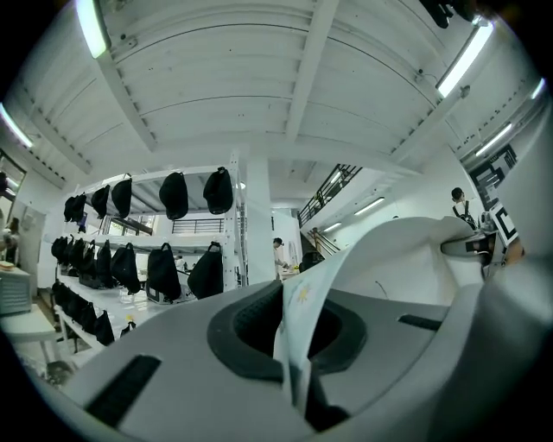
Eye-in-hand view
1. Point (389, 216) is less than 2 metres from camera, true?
No.
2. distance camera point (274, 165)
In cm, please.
Approximately 591.1 centimetres.
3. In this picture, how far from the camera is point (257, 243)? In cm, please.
Close to 105.1 centimetres.
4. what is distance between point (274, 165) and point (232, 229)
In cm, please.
roughly 590.5 centimetres
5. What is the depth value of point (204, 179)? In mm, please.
The depth is 794 millimetres.
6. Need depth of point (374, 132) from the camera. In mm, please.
Around 1460 millimetres.
